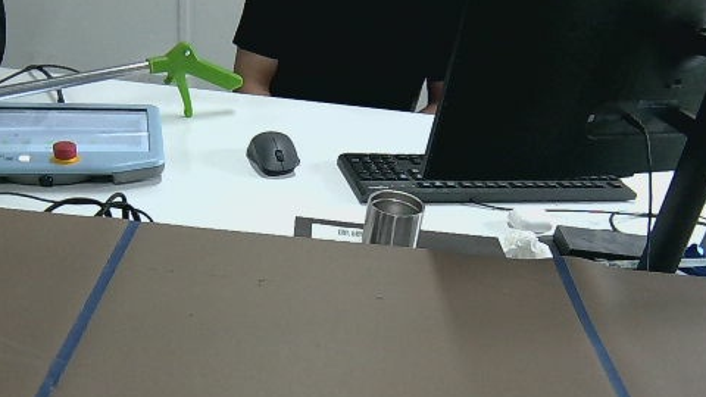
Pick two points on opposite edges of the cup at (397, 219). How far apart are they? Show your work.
Physical size ≈ 5.2 cm
Endpoints: (367, 215), (419, 222)
Apparent size = √((419 - 367)² + (222 - 215)²) = 52 px
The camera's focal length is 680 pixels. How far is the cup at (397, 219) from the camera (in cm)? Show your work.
Depth = focal length × physical size / apparent size = 680 × 5.2 / 52 = 68.0 cm
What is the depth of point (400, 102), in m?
1.463
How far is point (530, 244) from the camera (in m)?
0.811
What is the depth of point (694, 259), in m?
0.805
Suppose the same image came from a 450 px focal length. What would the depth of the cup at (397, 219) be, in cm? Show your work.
Depth = focal length × physical size / apparent size = 450 × 5.2 / 52 = 45.0 cm
